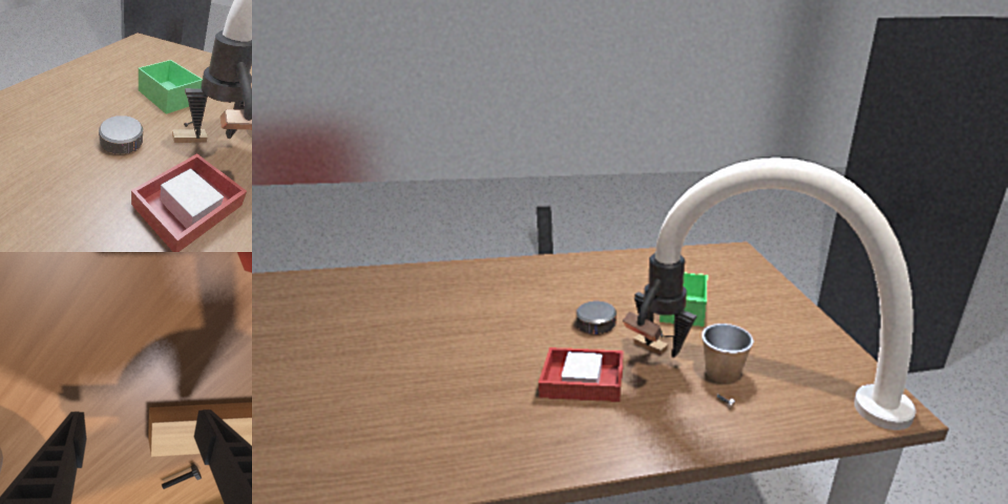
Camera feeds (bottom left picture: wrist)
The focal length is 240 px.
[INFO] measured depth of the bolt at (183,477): 159 mm
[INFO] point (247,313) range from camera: 109 mm
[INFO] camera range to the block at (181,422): 124 mm
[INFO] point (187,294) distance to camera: 104 mm
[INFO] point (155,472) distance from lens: 164 mm
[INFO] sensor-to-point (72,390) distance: 127 mm
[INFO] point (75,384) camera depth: 125 mm
